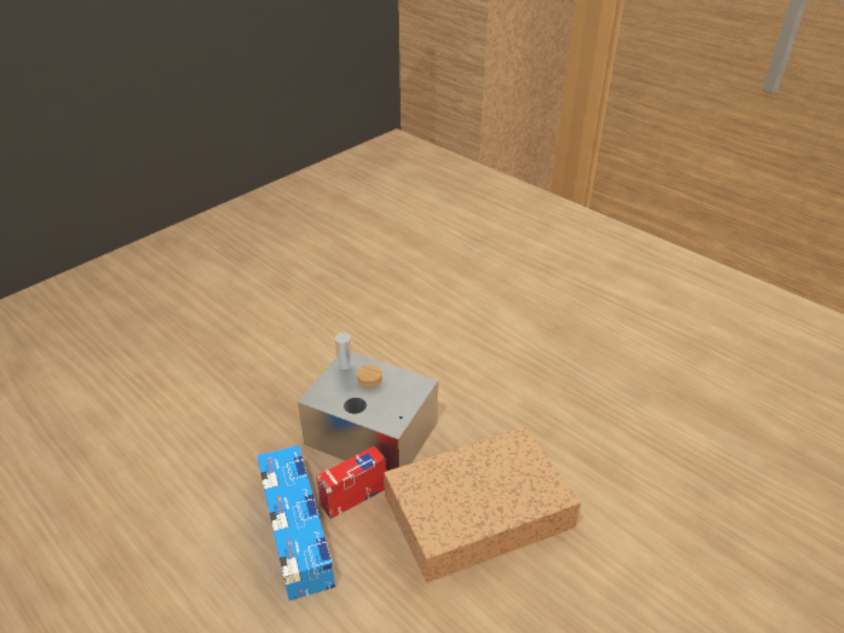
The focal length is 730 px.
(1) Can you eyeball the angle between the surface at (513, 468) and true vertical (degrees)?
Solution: 90
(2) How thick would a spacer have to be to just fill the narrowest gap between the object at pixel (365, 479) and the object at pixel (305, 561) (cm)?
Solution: 0.8
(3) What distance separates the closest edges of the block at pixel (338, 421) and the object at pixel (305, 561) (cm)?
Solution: 3.1
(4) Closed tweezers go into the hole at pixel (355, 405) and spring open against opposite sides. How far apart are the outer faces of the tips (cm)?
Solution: 2.4
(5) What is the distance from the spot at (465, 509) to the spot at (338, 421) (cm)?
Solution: 15.9
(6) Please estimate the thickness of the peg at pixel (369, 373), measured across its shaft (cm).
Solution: 2.7
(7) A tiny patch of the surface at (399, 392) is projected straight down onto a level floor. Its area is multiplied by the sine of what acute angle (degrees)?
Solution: 90
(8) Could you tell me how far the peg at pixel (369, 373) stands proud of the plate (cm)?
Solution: 0.8
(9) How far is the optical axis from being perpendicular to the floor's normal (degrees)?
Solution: 38
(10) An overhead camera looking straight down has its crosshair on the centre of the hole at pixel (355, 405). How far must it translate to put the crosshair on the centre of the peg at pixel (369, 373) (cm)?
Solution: 4.3
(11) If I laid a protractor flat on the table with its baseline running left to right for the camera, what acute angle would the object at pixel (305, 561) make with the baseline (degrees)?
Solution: 71
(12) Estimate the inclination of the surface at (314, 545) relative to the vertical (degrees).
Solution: 90
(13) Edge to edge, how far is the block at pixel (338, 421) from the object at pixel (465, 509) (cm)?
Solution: 1.2
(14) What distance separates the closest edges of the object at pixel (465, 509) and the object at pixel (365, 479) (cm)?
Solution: 0.7
